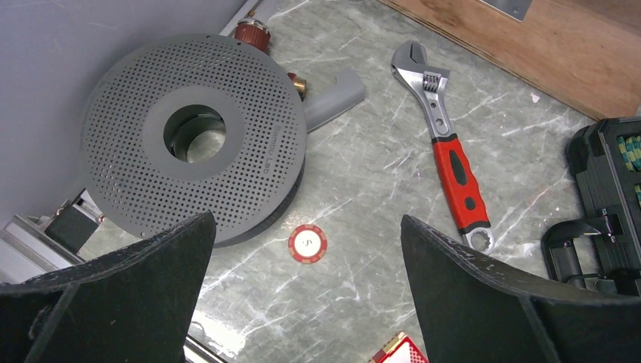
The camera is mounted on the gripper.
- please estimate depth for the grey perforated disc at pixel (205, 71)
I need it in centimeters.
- 30.1 centimeters.
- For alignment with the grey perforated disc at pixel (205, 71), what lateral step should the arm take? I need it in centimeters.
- Left 10.1 centimeters.
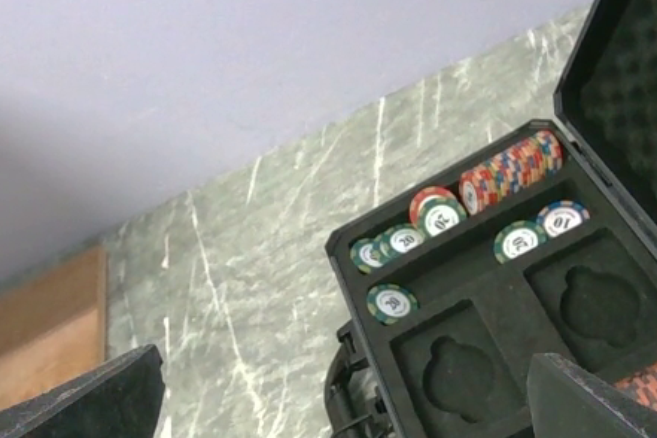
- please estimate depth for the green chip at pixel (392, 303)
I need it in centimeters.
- 49.4 centimeters.
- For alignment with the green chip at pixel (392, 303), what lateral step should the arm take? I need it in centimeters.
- Right 2.5 centimeters.
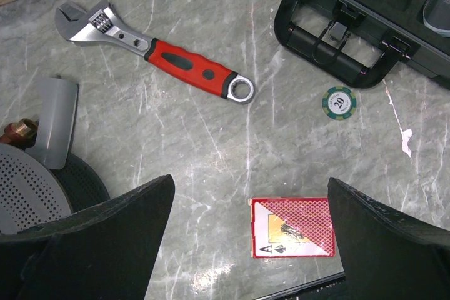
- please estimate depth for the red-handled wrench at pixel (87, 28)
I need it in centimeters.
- 31.4 centimeters.
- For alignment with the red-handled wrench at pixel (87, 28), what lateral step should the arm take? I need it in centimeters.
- Left 20.0 centimeters.
